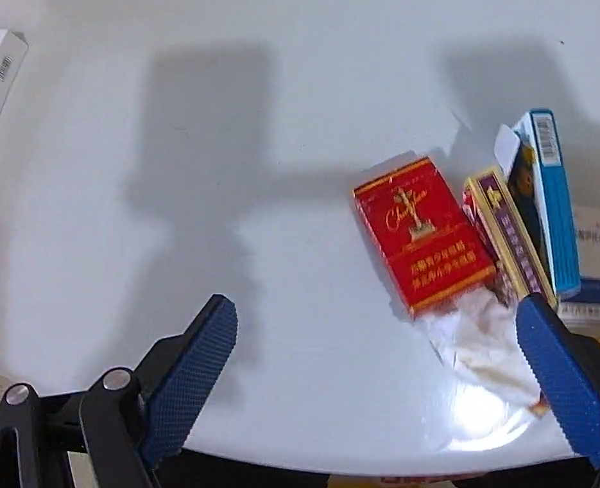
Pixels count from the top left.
dist the surface at (144, 11) to the surface at (264, 367): 31.4 cm
range to the surface at (366, 24): 26.6 cm
the surface at (204, 79) z distance from camera: 28.0 cm
the surface at (264, 367) range from camera: 26.3 cm
z offset the surface at (144, 11) from the surface at (451, 131): 4.1 cm
